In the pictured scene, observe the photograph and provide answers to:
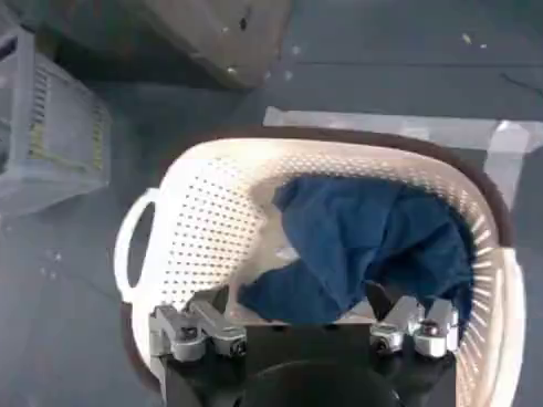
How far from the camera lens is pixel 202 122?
68.7 centimetres

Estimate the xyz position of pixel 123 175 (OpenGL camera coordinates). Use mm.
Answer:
(-303, 58, -759)

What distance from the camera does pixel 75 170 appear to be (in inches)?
26.75

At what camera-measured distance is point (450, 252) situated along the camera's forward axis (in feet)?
1.111

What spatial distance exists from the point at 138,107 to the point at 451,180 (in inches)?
26.31

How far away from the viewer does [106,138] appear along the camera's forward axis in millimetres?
772

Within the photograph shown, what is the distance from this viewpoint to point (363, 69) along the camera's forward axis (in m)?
0.550

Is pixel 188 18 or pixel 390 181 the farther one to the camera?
pixel 188 18

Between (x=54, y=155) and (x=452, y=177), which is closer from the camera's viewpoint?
(x=452, y=177)

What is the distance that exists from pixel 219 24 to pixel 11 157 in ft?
1.229

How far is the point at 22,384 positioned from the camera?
805mm

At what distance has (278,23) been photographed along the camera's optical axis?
1.995 ft

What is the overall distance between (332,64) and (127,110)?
463 millimetres

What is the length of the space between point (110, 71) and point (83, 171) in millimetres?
221

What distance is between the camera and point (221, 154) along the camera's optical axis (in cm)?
42.4

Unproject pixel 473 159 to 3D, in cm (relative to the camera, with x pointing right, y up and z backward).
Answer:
(25.6, 5.5, -45.1)

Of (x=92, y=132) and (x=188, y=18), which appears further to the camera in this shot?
(x=92, y=132)
